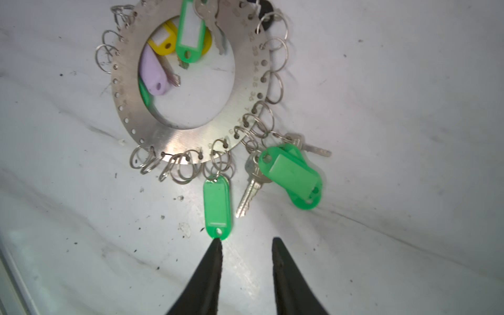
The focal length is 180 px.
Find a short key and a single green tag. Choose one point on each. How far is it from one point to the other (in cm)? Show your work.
Short key: at (313, 150), depth: about 13.1 cm
Single green tag: at (217, 207), depth: about 13.9 cm
Offset in the image plane: about 8.4 cm
Depth offset = 13.9 - 13.1 = 0.8 cm
Straight-line distance = sqrt(offset in the image plane^2 + depth offset^2) = sqrt(8.4^2 + 0.8^2) = 8.4 cm
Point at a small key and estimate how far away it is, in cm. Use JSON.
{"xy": [215, 29], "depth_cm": 14.2}
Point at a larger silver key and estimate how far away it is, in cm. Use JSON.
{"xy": [250, 188], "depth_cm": 13.9}
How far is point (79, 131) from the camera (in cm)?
17.2
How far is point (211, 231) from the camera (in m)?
0.14
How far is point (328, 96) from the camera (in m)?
0.13
